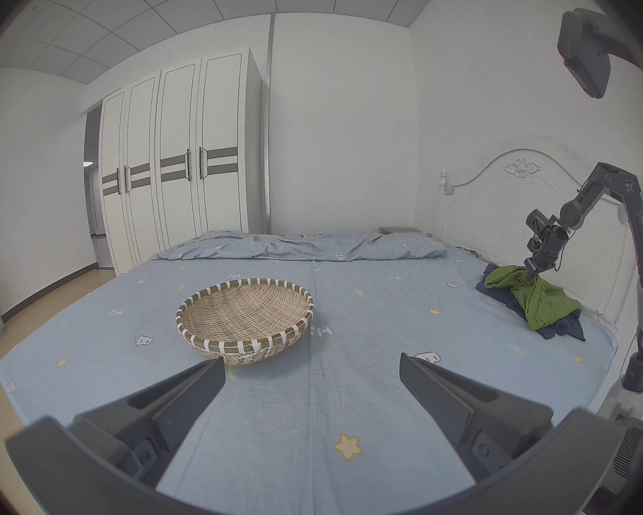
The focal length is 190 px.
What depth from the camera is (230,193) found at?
1.290 m

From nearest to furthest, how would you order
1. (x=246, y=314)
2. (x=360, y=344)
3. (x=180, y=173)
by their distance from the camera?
(x=360, y=344), (x=246, y=314), (x=180, y=173)

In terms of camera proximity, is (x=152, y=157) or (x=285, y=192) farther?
(x=285, y=192)

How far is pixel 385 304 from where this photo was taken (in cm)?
52.6

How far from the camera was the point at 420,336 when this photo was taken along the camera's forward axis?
0.392 metres

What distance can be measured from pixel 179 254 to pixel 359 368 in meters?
1.031

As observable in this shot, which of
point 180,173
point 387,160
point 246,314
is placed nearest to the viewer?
point 246,314

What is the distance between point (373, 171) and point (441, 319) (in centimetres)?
172.2

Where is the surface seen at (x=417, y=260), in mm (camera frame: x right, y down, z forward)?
(491, 12, 935)

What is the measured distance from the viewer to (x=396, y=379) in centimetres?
28.5

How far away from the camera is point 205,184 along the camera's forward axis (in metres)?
1.245

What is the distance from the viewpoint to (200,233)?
53.28 inches

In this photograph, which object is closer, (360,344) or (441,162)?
(360,344)

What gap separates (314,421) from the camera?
0.215 meters

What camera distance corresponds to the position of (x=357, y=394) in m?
0.261

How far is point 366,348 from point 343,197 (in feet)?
5.592

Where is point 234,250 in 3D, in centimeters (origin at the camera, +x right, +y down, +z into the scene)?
(-42.8, -3.4, 90.0)

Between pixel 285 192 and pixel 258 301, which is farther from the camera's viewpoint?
pixel 285 192

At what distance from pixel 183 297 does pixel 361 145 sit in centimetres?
192.3

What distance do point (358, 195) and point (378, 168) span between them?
35.4cm

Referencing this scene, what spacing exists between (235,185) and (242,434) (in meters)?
1.430

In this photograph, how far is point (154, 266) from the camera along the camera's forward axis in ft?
2.479

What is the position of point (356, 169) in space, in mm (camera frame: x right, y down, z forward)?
(354, -867, 1804)
